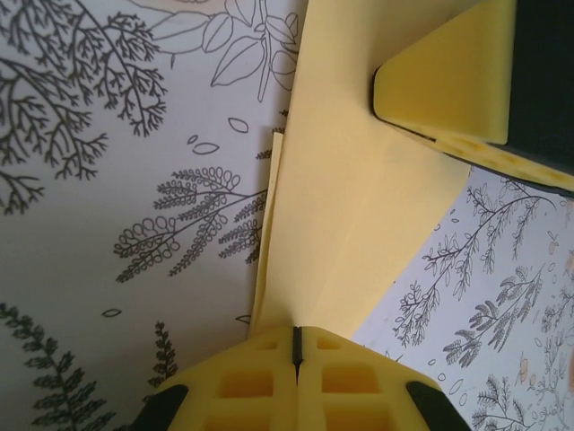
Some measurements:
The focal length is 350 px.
gripper pushed 7.6 centimeters where it points... still short of the yellow paper near <363, 195>? Write 1 for yes and 0 for no. 0
by how far is the yellow paper near <363, 195> above or below the gripper axis in the wrist cam image 3.0 centimeters up
Identify whether the yellow paper near <363, 195> is left or right of the gripper in the image. Right
